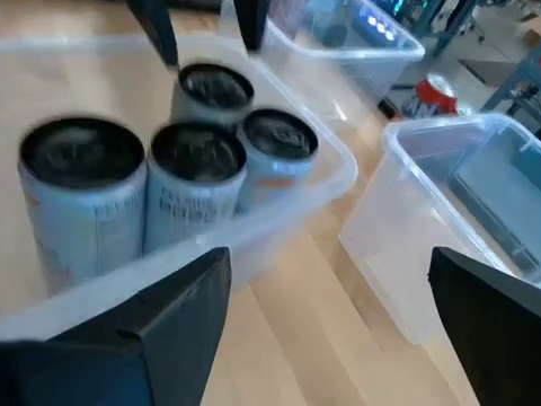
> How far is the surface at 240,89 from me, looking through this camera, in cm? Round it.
About 26 centimetres from the camera.
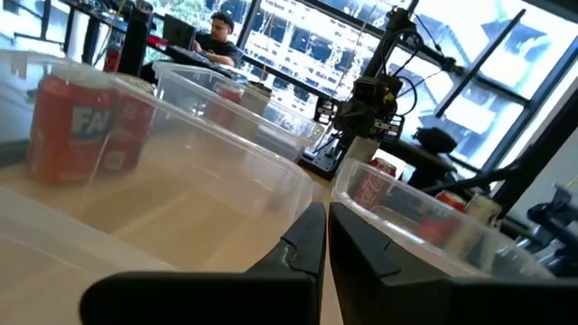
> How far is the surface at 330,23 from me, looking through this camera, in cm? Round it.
About 329 centimetres from the camera.
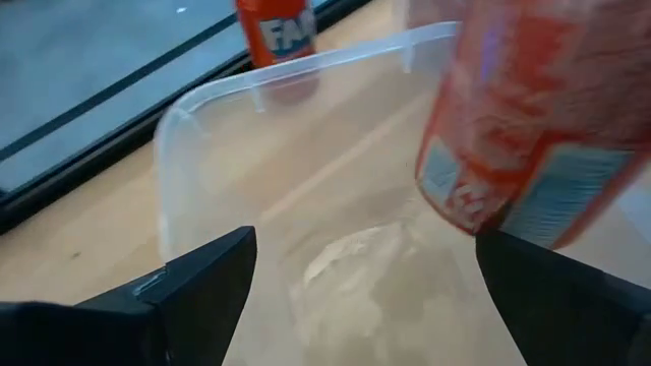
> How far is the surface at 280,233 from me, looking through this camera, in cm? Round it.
About 30 centimetres from the camera.
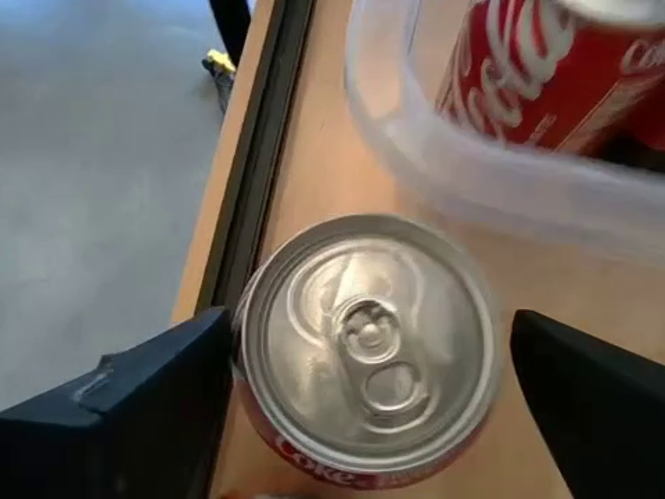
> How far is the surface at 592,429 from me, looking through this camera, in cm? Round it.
About 8 centimetres from the camera.
